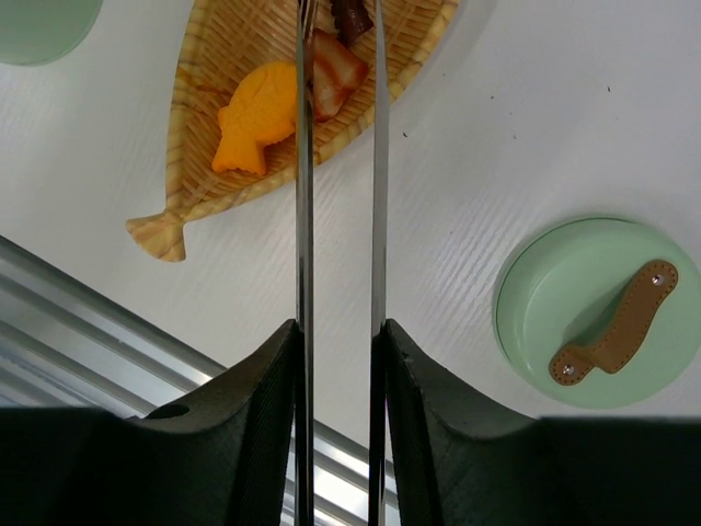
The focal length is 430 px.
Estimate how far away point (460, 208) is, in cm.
24.1
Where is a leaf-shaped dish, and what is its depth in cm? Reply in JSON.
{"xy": [232, 35], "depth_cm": 21.2}
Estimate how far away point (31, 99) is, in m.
0.247
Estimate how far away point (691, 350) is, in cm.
22.6
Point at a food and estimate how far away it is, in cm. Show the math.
Pixel: (259, 117)
Opposite edges: (249, 171), (264, 64)
Size in the image = √((264 − 249)² + (171 − 64)²) = 108 px
Real size ≈ 5.1 cm
Distance from the camera = focal length × real size / size in the image = 430 × 5.1 / 108 = 20.3 cm
